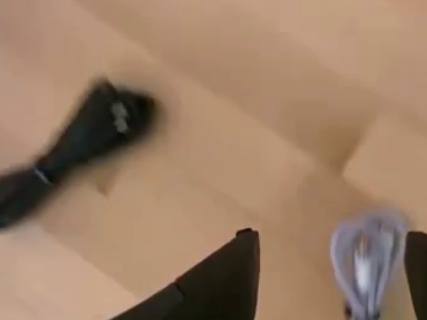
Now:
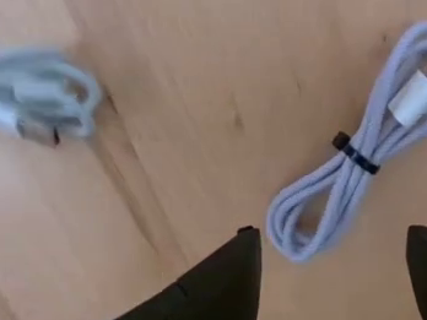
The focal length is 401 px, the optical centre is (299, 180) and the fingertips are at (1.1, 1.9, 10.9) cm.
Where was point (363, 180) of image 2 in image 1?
out of view
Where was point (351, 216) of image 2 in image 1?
out of view
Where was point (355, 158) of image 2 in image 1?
out of view
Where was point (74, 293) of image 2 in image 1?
out of view
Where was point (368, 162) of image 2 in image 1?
[368, 316]
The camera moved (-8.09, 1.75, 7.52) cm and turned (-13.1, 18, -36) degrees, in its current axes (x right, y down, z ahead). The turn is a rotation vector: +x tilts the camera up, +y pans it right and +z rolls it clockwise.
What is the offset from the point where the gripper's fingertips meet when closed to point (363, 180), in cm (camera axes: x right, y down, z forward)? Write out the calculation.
Match in image 1: out of view, so can't triangulate
Estimated depth ~ 15.4 cm
Right of the camera = (x - centre x) * depth / focal length = (363 - 299) * 15.4 / 401 = 2.5 cm
Down from the camera = (y - centre y) * depth / focal length = (180 - 180) * 15.4 / 401 = 0.0 cm
From the fingertips = (right, down, depth) - fingertips = (2.5, 0.0, 15.4) - (1.1, 1.9, 10.9) = (1.4, -1.9, 4.5) cm
Is that point where the fingertips would close? no
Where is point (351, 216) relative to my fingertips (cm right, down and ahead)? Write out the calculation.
Match in image 1: out of view, so can't triangulate
Estimated depth ~ 16.1 cm
Right of the camera = (x - centre x) * depth / focal length = (351 - 299) * 16.1 / 401 = 2.1 cm
Down from the camera = (y - centre y) * depth / focal length = (216 - 180) * 16.1 / 401 = 1.4 cm
From the fingertips = (right, down, depth) - fingertips = (2.1, 1.4, 16.1) - (1.1, 1.9, 10.9) = (1.0, -0.5, 5.2) cm
Is that point where the fingertips would close? no
